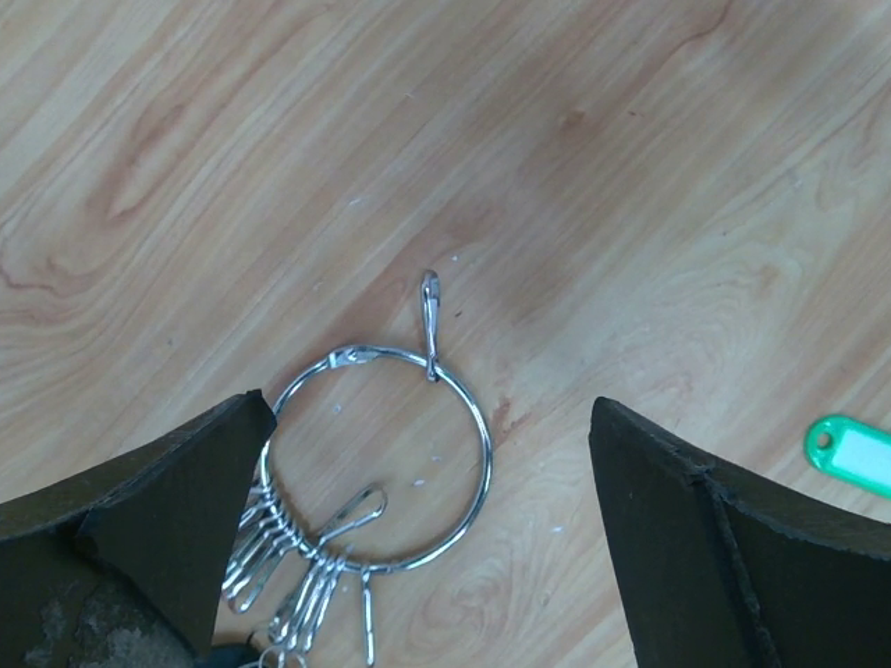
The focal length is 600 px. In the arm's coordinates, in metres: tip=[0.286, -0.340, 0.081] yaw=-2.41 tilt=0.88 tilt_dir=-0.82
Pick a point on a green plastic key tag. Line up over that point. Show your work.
Green plastic key tag: at (856, 452)
Where the gripper would land: (425, 385)
Offset right in the picture ≈ 0.157 m
Offset up in the picture ≈ -0.023 m
Picture right, in the arm's axes = (cos(yaw), sin(yaw)) = (cos(-2.41), sin(-2.41)) = (-0.744, -0.668)
Picture up, in the arm's axes = (-sin(yaw), cos(yaw)) = (0.668, -0.744)
Move = offset right × picture right + offset up × picture up = 0.157 × (-0.744, -0.668) + (-0.023) × (0.668, -0.744) = (-0.132, -0.088) m
Target = tip + move = (0.286, -0.340) + (-0.132, -0.088) = (0.154, -0.428) m
Length of the move = √((-0.132)² + (-0.088)²) = 0.159 m
Lined up to begin with (within 0.02 m)? 0.159 ≥ 0.02, so no
